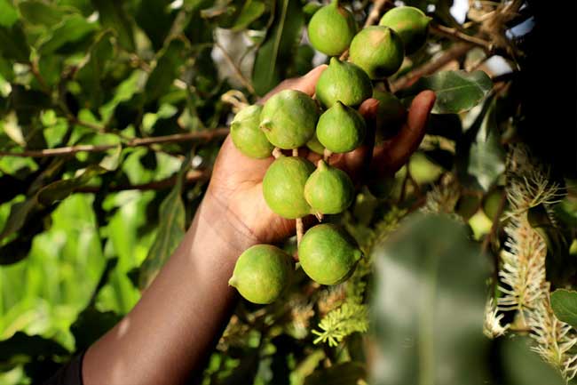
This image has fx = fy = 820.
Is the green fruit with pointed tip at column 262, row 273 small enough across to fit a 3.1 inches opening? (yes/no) yes
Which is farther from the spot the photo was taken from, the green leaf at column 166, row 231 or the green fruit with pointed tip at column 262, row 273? green leaf
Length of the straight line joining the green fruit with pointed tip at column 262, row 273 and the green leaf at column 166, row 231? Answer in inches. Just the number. 7.4
